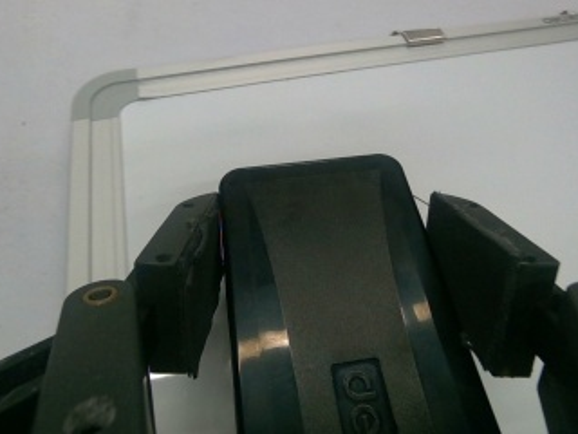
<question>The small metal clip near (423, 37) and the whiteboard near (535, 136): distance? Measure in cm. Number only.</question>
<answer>6.5</answer>
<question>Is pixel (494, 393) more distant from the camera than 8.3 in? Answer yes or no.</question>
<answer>no</answer>
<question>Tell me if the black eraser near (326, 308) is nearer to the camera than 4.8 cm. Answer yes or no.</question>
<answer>no</answer>
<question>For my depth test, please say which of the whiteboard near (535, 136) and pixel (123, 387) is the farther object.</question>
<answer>whiteboard near (535, 136)</answer>
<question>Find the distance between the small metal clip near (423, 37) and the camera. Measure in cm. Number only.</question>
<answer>17.8</answer>
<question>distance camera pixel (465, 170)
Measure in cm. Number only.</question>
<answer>14.9</answer>
